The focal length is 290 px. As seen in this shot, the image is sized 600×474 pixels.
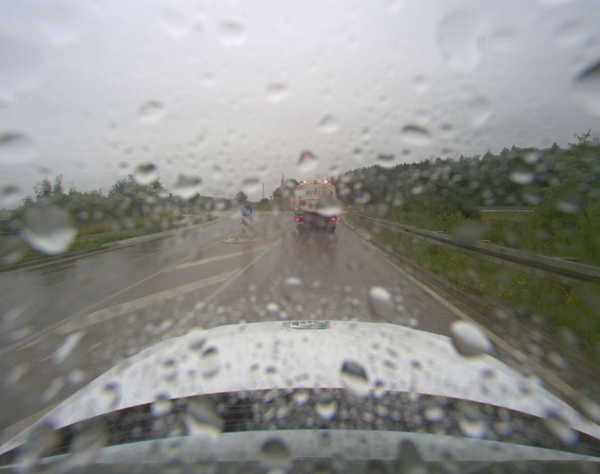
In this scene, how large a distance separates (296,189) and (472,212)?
31138 millimetres

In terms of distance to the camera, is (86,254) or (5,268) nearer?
(5,268)

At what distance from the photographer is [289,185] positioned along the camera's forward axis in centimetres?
1680

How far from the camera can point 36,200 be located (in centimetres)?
1837

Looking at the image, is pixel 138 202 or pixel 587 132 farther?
pixel 138 202

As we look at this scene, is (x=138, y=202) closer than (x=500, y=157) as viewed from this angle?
Yes

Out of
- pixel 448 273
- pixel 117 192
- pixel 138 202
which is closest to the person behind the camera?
pixel 448 273

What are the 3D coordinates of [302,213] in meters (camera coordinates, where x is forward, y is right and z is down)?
(16.96, 0.13, -1.34)

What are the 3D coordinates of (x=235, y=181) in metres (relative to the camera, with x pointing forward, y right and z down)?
(13.62, -3.02, -2.57)

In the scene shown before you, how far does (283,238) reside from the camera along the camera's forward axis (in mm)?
16916

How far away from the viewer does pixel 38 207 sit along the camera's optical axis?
18188mm

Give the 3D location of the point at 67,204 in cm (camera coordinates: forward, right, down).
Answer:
(1862, -1474, -207)

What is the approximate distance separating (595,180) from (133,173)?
1472 inches

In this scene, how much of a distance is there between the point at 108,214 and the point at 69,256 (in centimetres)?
2083

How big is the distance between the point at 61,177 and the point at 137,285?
1731 cm

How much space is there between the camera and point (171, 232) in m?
19.6

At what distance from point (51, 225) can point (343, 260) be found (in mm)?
18230

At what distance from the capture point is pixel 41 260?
9777 mm

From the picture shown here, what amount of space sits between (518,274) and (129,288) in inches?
276

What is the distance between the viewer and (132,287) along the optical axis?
6.01 meters

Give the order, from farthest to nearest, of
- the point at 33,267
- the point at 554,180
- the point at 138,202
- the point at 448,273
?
the point at 138,202 → the point at 554,180 → the point at 33,267 → the point at 448,273

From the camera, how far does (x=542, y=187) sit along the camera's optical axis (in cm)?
986

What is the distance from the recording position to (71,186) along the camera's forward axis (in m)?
19.3
